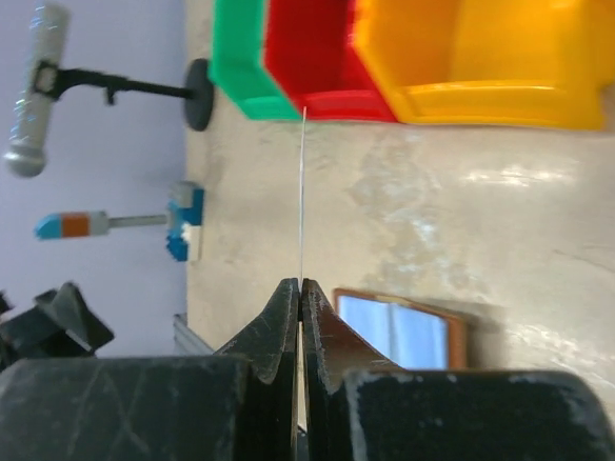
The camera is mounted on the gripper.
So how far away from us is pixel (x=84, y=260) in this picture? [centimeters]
Depth: 73.3 cm.

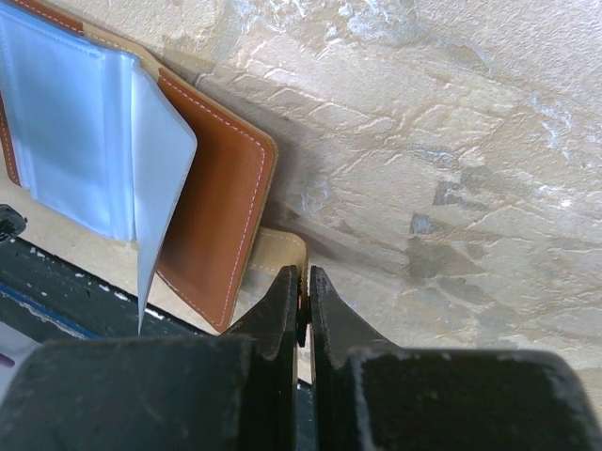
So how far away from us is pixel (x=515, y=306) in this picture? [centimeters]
Depth: 14.0 cm.

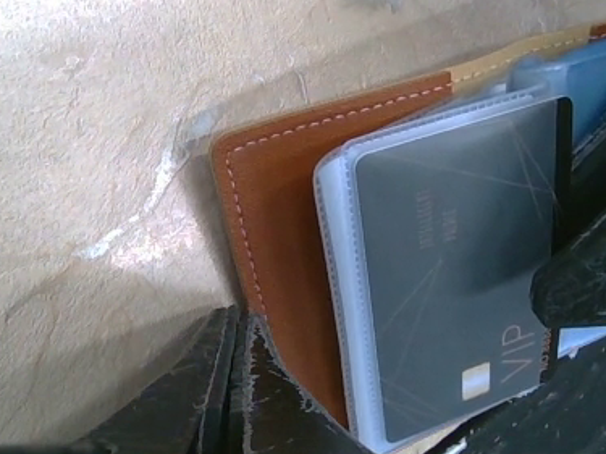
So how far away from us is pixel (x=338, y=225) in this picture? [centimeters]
Depth: 13.6 cm.

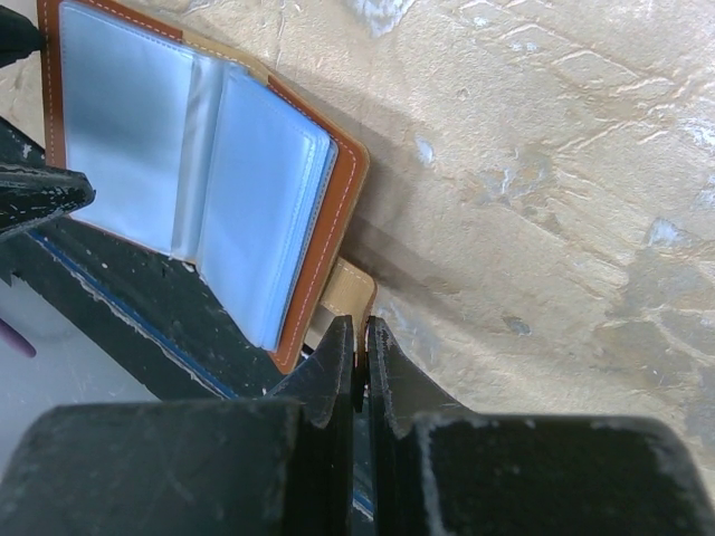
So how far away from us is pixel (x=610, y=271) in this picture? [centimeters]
Depth: 13.5 cm.

